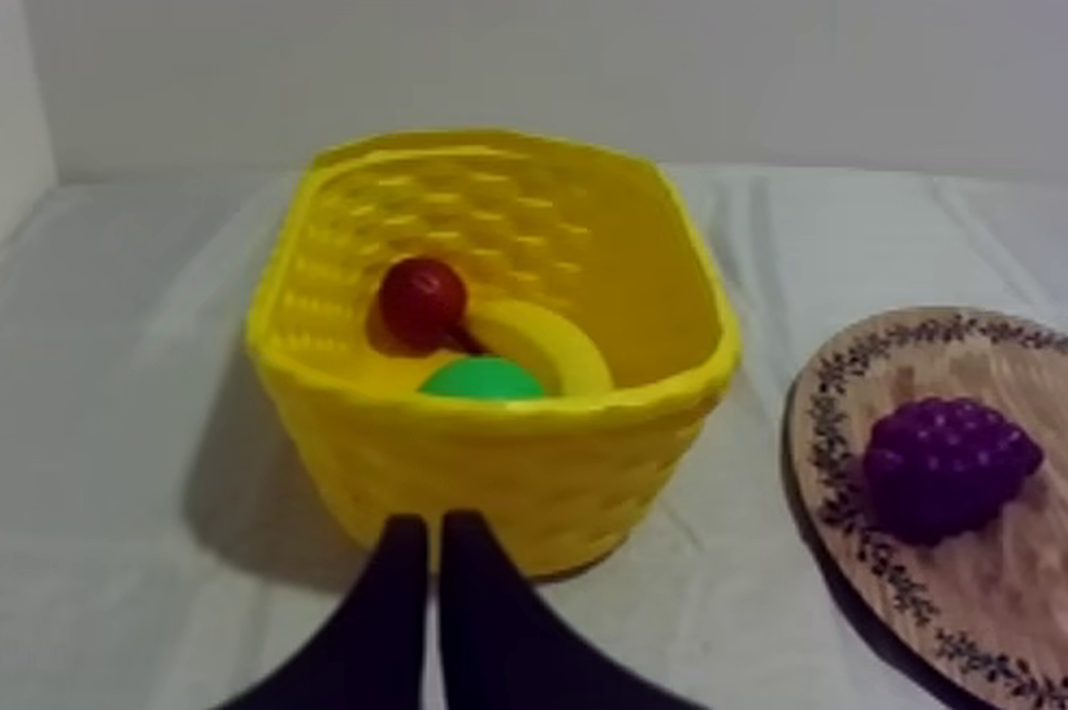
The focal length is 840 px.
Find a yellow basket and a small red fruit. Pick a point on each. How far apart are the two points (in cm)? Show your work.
Yellow basket: at (553, 466), depth ≈ 27.4 cm
Small red fruit: at (423, 297), depth ≈ 43.9 cm
Gap in the image plane ≈ 7.8 cm
Depth gap = 43.9 - 27.4 = 16.5 cm
Straight-line distance = √(gap in the image plane² + depth gap²) = √(7.8² + 16.5²) = 18.3 cm
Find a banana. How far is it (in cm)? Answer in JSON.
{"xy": [542, 340], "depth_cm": 43.2}
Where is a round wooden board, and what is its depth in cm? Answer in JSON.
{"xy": [1030, 587], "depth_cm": 28.4}
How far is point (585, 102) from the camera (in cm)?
64.6
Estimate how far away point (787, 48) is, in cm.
60.2
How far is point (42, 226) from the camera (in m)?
0.64
